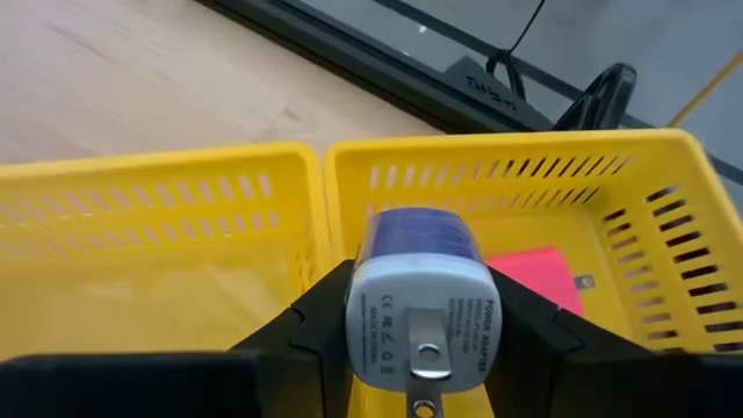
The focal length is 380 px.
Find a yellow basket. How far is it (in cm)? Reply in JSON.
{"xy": [650, 243], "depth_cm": 16.7}
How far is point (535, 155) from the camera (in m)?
0.15
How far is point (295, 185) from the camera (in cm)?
13.7
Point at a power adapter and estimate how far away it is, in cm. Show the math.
Position in the image: (415, 304)
Endpoints: (346, 312), (500, 312)
Apparent size = 500 − 346 = 154 px
True size ≈ 3.1 cm
Distance from the camera = focal length × true size / apparent size = 380 × 3.1 / 154 = 7.6 cm
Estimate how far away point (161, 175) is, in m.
0.12
